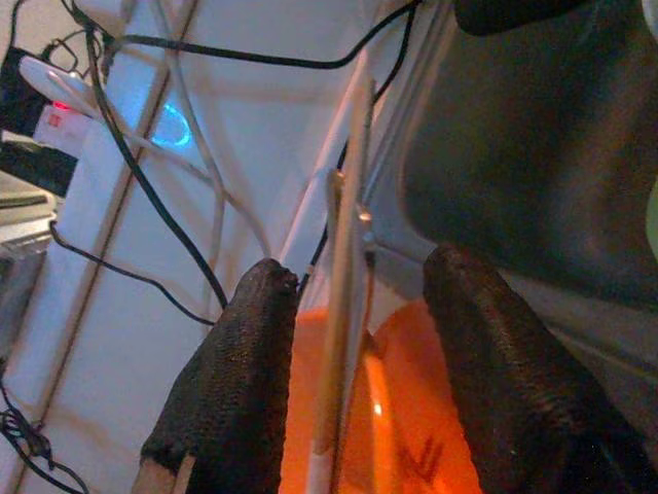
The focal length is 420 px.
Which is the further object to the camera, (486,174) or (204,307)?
(204,307)

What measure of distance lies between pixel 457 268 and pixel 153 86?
0.35m

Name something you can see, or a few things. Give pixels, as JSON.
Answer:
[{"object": "chopsticks", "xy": [345, 309]}]

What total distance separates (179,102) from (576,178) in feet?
1.14

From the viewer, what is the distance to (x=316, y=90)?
0.40 meters

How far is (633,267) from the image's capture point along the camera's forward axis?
28.4 cm

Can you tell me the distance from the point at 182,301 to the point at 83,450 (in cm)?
18.4

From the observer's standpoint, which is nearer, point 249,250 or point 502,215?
point 502,215

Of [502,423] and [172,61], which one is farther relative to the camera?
[172,61]

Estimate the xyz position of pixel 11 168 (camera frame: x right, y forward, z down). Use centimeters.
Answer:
(-31.4, 40.3, -8.1)

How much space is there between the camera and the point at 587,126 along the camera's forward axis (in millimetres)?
346

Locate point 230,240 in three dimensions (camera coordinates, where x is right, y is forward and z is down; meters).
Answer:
(-0.100, 0.408, -0.010)

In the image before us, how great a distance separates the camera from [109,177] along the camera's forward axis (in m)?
0.36

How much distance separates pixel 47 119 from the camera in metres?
0.39

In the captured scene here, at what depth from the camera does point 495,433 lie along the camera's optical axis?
67mm

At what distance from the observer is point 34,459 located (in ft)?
1.30

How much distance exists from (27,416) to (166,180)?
254 millimetres

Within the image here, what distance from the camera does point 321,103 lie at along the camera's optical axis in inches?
16.06
